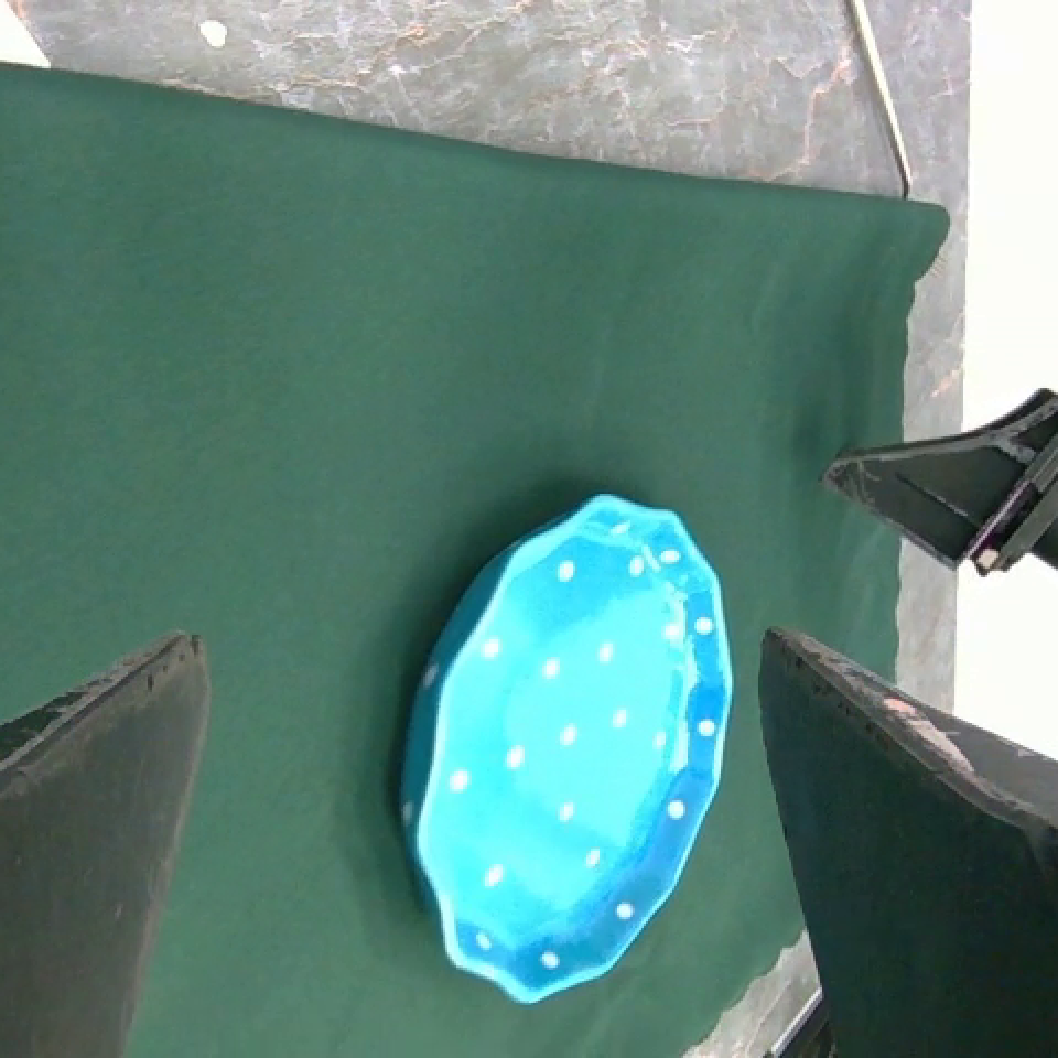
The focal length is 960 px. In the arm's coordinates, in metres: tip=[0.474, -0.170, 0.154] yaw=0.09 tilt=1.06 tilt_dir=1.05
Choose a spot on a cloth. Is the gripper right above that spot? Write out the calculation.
Cloth: at (58, 364)
Where the gripper would land: (104, 577)
Error right in the picture ~ -0.012 m
Error up in the picture ~ 0.052 m
Picture right, in the arm's axes = (cos(yaw), sin(yaw)) = (cos(0.09), sin(0.09)) = (0.996, 0.090)
Picture up, in the arm's axes = (-sin(yaw), cos(yaw)) = (-0.090, 0.996)
Move = error right * picture right + error up * picture up = -0.012 * (0.996, 0.090) + 0.052 * (-0.090, 0.996) = (-0.017, 0.051) m
Goal = tip + move = (0.474, -0.170) + (-0.017, 0.051) = (0.457, -0.119) m
Length of the move = sqrt((-0.017)**2 + 0.051**2) = 0.054 m
Lined up (within 0.02 m)? 0.054 >= 0.02, so no
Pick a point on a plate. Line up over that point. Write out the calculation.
Plate: at (569, 715)
Where the gripper would land: (104, 577)
Error right in the picture ~ 0.186 m
Error up in the picture ~ -0.074 m
Picture right, in the arm's axes = (cos(yaw), sin(yaw)) = (cos(0.09), sin(0.09)) = (0.996, 0.090)
Picture up, in the arm's axes = (-sin(yaw), cos(yaw)) = (-0.090, 0.996)
Move = error right * picture right + error up * picture up = 0.186 * (0.996, 0.090) + (-0.074) * (-0.090, 0.996) = (0.192, -0.057) m
Goal = tip + move = (0.474, -0.170) + (0.192, -0.057) = (0.666, -0.227) m
Length of the move = sqrt(0.192**2 + (-0.057)**2) = 0.200 m
Lined up already (within 0.02 m)? 0.200 >= 0.02, so no
